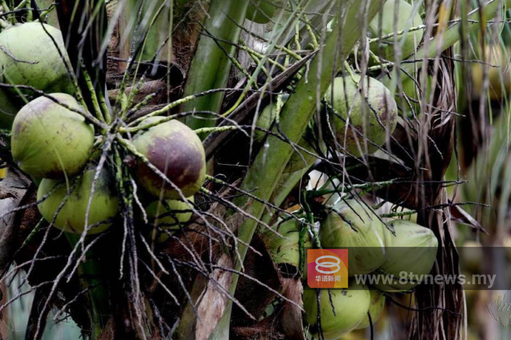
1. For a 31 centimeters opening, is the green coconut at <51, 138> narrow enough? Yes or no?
yes
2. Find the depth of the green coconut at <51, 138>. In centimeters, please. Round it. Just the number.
217
